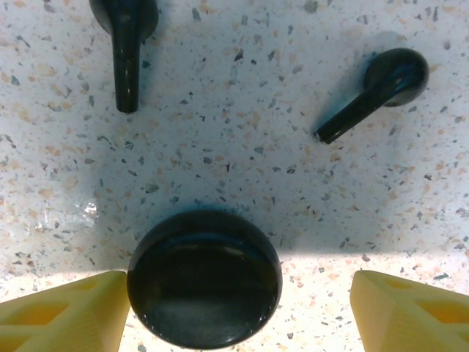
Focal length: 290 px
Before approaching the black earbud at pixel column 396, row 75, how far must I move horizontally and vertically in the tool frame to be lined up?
It's 4.0 cm to the right and 6.4 cm up in the gripper's frame.

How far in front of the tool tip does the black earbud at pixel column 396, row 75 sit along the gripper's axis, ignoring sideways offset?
About 0.9 cm, forward only.

